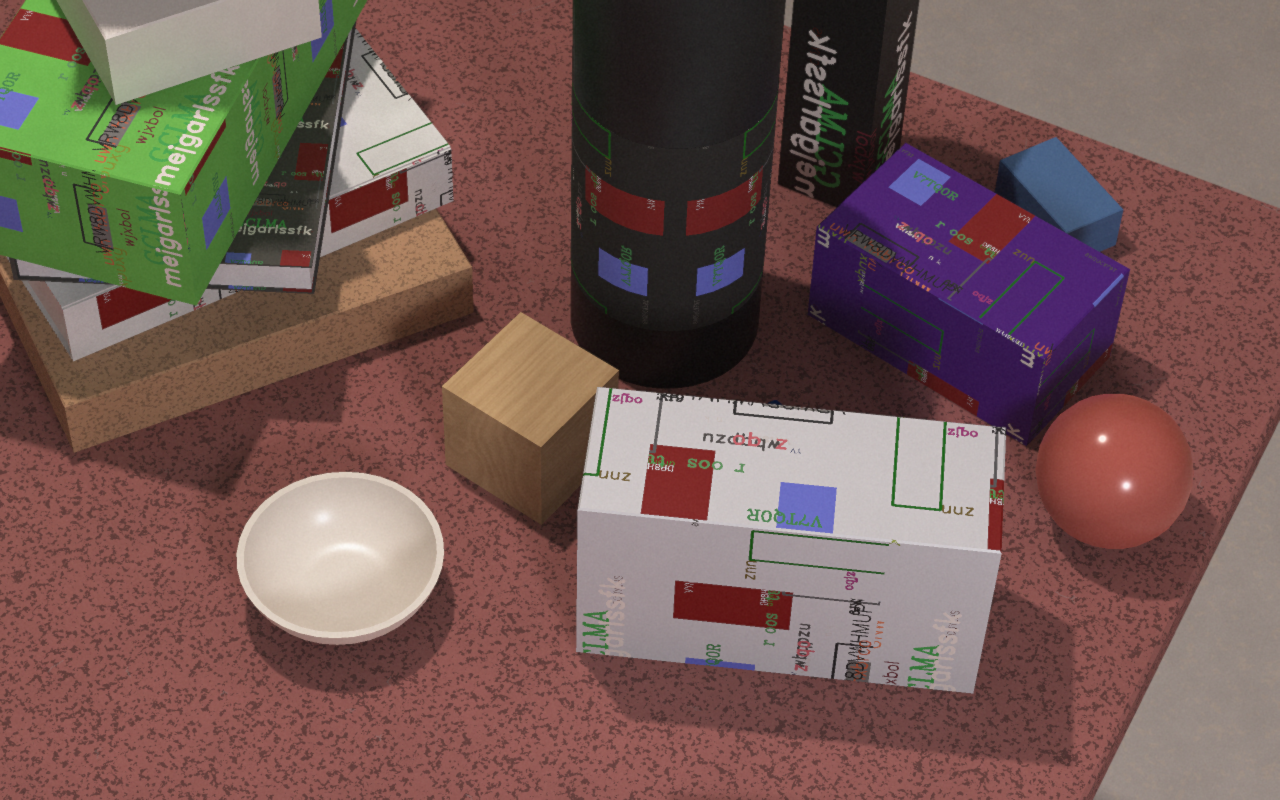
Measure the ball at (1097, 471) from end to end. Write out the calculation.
Real size ≈ 6.6 cm
Endpoints: (1036, 471), (1193, 471)
Apparent size = 1193 − 1036 = 157 px
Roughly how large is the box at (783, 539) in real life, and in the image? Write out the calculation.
Real size ≈ 16.7 cm
Endpoints: (578, 519), (999, 561)
Apparent size = √((999 − 578)² + (561 − 519)²) = 423 px
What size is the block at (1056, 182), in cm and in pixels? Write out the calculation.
Real size ≈ 6.2 cm
Endpoints: (1009, 156), (1120, 218)
Apparent size = √((1120 − 1009)² + (218 − 156)²) = 127 px
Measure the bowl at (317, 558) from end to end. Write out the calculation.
Real size ≈ 8.6 cm
Endpoints: (237, 558), (442, 558)
Apparent size = 442 − 237 = 205 px
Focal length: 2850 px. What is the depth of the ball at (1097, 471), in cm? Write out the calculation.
Depth = focal length × real size ÷ apparent size = 2850 × 6.6 ÷ 157 = 119.8 cm
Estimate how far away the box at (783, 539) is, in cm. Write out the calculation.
Depth = focal length × real size ÷ apparent size = 2850 × 16.7 ÷ 423 = 112.5 cm
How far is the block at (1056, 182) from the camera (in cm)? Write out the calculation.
Depth = focal length × real size ÷ apparent size = 2850 × 6.2 ÷ 127 = 139.1 cm
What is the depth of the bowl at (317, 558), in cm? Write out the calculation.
Depth = focal length × real size ÷ apparent size = 2850 × 8.6 ÷ 205 = 119.6 cm
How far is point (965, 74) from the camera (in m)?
2.516
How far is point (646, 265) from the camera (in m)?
1.236
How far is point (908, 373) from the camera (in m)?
1.305
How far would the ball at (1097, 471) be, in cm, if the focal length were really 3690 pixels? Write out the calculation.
Depth = focal length × real size ÷ apparent size = 3690 × 6.6 ÷ 157 = 155.1 cm
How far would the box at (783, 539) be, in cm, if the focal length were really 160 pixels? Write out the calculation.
Depth = focal length × real size ÷ apparent size = 160 × 16.7 ÷ 423 = 6.3 cm
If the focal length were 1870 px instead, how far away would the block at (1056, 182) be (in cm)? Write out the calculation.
Depth = focal length × real size ÷ apparent size = 1870 × 6.2 ÷ 127 = 91.3 cm
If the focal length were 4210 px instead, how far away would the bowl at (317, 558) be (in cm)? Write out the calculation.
Depth = focal length × real size ÷ apparent size = 4210 × 8.6 ÷ 205 = 176.6 cm
